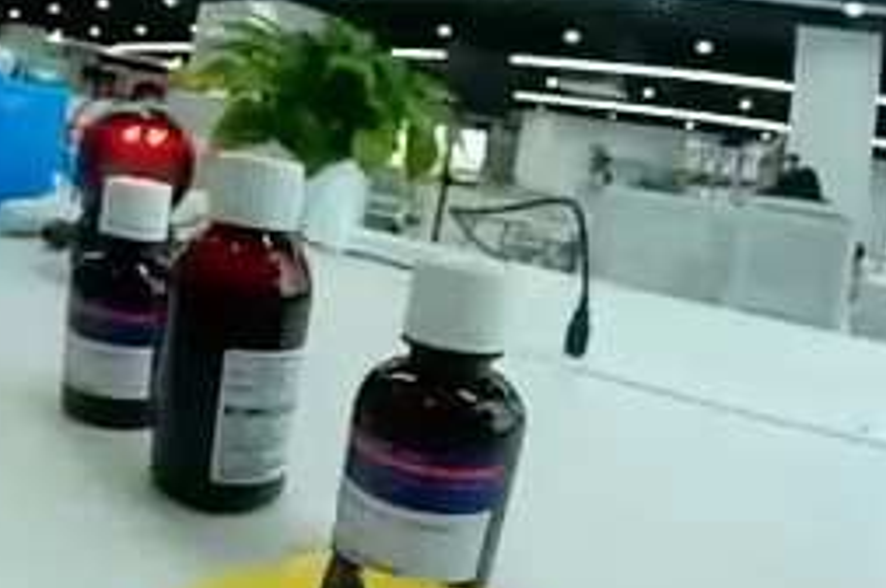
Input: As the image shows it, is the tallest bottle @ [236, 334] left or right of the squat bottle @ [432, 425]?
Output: left
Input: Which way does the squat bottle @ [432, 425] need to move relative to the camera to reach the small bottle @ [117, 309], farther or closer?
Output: farther
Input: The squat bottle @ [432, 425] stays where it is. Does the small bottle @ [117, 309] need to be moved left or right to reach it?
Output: right
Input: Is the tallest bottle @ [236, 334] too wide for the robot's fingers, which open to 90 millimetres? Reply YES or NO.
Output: NO
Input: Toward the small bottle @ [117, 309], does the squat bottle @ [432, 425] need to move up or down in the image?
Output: up
